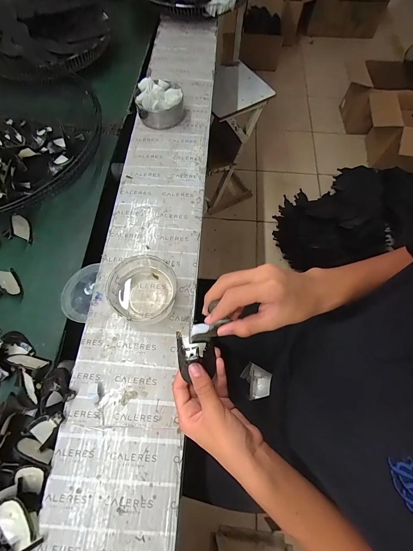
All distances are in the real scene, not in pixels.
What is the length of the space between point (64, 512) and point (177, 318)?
12.53 inches

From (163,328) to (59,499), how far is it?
282mm

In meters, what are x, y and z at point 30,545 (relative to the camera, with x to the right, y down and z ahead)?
(-0.240, 0.368, 0.364)

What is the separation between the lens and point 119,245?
55.8 centimetres

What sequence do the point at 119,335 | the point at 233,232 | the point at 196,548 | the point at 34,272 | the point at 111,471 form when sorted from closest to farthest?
the point at 111,471 < the point at 119,335 < the point at 34,272 < the point at 196,548 < the point at 233,232

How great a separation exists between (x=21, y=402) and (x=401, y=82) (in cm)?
269.4

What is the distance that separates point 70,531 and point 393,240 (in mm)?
1704

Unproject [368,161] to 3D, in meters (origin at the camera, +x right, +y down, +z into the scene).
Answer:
(1.118, -0.785, 1.845)

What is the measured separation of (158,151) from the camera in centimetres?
66.1

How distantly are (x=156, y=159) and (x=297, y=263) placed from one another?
94.4 cm

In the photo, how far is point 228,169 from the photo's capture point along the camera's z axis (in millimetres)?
1410

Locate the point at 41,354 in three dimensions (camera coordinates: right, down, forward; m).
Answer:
(-0.297, 0.143, 0.482)

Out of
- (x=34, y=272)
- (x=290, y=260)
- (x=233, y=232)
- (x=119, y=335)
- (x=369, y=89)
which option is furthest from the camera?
(x=369, y=89)

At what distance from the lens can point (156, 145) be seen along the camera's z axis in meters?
0.67

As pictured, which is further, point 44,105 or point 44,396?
point 44,105

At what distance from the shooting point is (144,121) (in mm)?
692

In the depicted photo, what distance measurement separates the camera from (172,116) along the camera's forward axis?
0.67 metres

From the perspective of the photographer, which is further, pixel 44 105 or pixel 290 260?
pixel 290 260

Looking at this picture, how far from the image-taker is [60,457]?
1.334 feet

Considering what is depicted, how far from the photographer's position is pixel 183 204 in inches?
23.63

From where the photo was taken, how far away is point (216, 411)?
30.3 centimetres

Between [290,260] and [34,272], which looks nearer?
[34,272]

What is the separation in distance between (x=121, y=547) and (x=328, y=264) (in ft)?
4.21
